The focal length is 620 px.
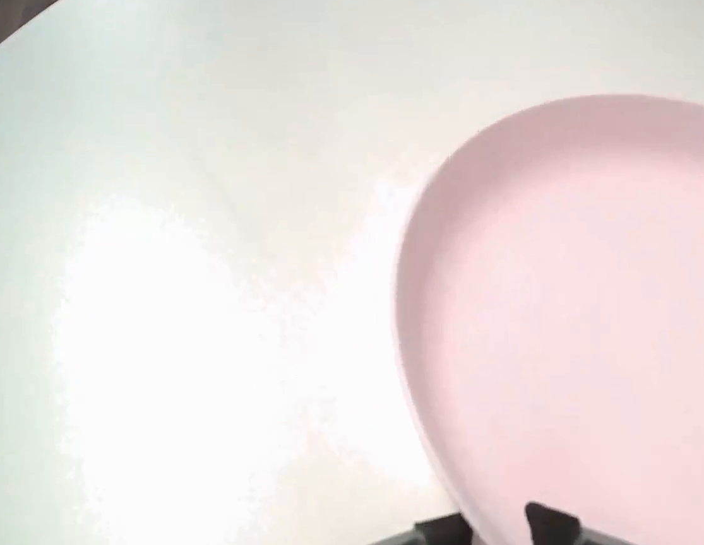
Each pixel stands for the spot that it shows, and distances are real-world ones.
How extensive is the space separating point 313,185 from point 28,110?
0.333 feet

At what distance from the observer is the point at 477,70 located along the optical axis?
0.237 m

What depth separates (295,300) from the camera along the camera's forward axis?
6.54 inches

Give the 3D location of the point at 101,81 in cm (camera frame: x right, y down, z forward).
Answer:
(-8.6, -6.5, 22.6)

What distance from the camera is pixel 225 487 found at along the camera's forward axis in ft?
0.440

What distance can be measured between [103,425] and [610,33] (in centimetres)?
25.1

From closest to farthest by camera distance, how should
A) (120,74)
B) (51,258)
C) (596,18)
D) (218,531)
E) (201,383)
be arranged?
(218,531)
(201,383)
(51,258)
(120,74)
(596,18)

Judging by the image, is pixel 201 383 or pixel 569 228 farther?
pixel 569 228

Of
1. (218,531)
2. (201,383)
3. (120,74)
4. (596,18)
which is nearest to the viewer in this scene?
(218,531)

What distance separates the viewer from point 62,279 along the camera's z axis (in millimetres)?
171

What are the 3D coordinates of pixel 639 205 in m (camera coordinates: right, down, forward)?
(0.090, -0.024, 0.185)

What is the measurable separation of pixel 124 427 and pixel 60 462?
0.015 metres

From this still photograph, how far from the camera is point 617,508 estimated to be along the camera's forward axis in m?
0.125

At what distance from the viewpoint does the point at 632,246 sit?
0.573 ft

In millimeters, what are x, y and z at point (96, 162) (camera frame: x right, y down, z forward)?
(-77, -33, 199)

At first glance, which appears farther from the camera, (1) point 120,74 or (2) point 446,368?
(1) point 120,74

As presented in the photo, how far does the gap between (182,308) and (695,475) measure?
135 mm

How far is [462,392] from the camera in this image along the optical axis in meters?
0.147

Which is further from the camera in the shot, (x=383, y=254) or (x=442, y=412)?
(x=383, y=254)

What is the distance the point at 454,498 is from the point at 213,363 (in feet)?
0.222

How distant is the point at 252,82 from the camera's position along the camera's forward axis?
0.226 metres

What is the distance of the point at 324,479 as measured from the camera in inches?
5.30

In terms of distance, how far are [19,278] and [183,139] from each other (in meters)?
0.065
